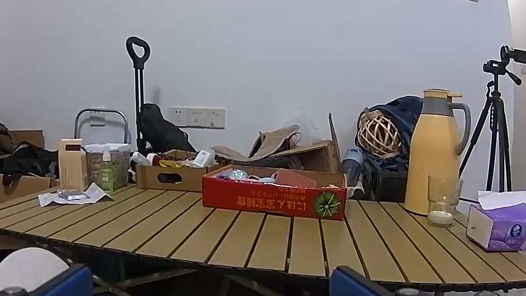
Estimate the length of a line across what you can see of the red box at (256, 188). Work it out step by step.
Actual size ≈ 31.3 cm
Edge pixels: (202, 184), (345, 197)
Size in pixels = sqrt((345 - 202)^2 + (197 - 184)^2) = 144 px
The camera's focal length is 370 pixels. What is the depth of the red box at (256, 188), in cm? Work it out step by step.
Depth = focal length * actual size / size in pixels = 370 * 31.3 / 144 = 80.4 cm
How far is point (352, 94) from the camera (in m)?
1.416
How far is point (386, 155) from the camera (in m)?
1.253
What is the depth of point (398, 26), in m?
1.319
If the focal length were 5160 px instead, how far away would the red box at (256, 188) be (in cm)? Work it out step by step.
Depth = focal length * actual size / size in pixels = 5160 * 31.3 / 144 = 1121.6 cm
